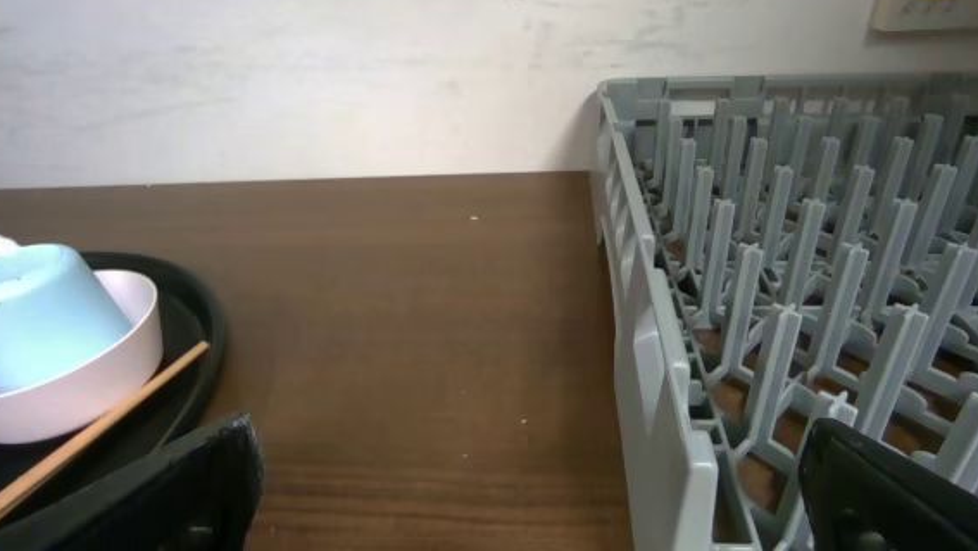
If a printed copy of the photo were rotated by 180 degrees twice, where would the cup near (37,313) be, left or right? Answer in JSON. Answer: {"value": "left"}
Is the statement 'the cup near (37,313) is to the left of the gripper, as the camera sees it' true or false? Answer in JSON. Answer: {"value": "true"}
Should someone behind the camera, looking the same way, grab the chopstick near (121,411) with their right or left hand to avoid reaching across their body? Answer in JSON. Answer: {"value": "left"}
